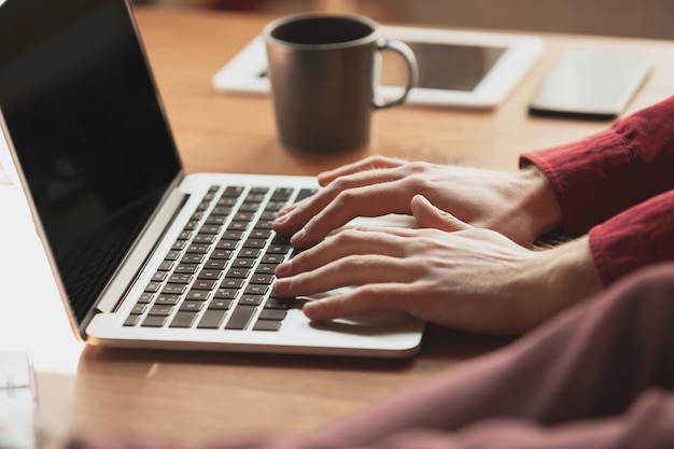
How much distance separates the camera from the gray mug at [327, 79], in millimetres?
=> It's 1135 mm away.
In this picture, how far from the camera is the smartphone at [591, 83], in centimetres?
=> Somewhere near 124.7 cm.
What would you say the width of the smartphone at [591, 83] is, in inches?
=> 2.4 in or so.
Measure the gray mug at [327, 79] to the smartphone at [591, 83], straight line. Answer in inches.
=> About 9.6 in apart.
